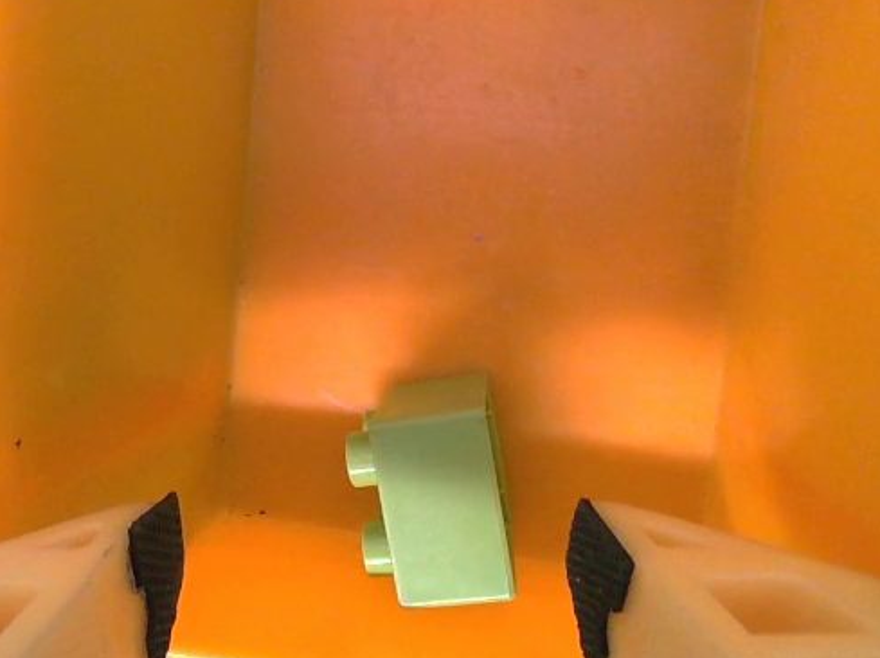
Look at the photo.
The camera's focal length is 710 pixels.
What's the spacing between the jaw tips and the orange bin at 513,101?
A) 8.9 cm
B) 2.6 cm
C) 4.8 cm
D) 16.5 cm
A
